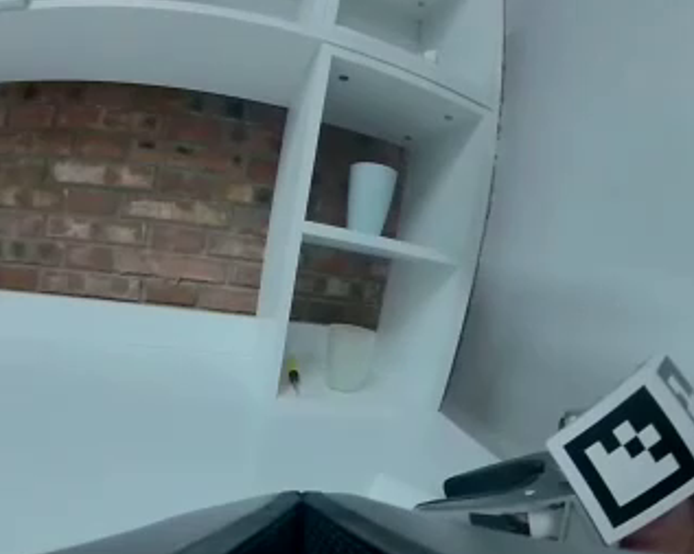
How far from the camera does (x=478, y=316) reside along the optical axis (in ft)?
2.958

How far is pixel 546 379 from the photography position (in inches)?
26.48

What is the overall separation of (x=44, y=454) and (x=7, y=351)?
0.332 metres

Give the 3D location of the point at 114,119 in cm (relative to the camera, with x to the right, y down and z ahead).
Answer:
(-46.1, -34.2, 56.8)

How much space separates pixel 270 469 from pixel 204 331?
14.87 inches

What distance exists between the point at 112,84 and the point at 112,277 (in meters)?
0.410

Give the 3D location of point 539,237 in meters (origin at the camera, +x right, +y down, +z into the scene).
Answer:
(0.461, -0.104, 0.758)

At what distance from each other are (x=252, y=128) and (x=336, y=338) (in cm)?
48.3

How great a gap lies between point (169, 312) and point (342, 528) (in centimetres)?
60.3

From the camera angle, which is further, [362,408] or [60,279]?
[60,279]

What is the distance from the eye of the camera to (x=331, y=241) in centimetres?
47.0

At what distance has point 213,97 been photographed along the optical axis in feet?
2.093

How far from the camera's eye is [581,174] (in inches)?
26.40

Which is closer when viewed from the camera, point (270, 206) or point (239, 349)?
point (239, 349)

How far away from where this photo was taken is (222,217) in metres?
0.670

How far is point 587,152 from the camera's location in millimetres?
657

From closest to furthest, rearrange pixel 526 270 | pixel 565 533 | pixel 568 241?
pixel 565 533, pixel 568 241, pixel 526 270

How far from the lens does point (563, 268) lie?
2.255 feet

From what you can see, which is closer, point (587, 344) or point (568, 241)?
point (587, 344)

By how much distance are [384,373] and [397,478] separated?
0.326 metres

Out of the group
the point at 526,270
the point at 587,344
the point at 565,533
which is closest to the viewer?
the point at 565,533

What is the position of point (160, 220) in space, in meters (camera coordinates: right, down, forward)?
(-0.378, -0.127, 0.624)

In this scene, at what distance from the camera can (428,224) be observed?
24.23 inches
